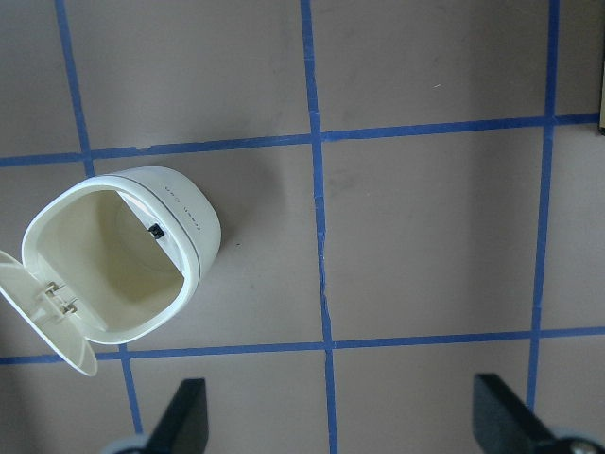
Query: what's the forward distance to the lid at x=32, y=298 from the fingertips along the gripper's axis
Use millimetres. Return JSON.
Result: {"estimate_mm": 172}
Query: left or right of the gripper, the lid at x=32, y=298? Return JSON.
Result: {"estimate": "left"}
